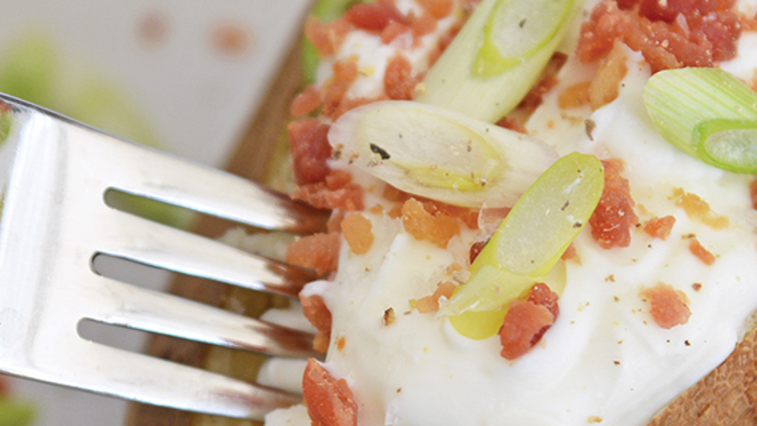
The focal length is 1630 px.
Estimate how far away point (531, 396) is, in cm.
15.1
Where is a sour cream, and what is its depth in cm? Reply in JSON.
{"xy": [598, 288], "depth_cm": 15.3}
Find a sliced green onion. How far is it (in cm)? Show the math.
Location: (441, 152)
Opposite edges: (331, 131), (539, 173)
Size in the image = √((539 - 331)² + (173 - 131)²) = 212 px
True size ≈ 2.0 cm
Depth = focal length × true size / size in the image = 1630 × 2.0 / 212 = 15.4 cm
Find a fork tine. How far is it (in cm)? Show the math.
Location: (166, 382)
Opposite edges: (68, 361), (294, 404)
Size in the image = √((294 - 68)² + (404 - 361)²) = 230 px
True size ≈ 2.4 cm
Depth = focal length × true size / size in the image = 1630 × 2.4 / 230 = 17.0 cm
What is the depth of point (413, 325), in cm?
15.3
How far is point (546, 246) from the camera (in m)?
0.15
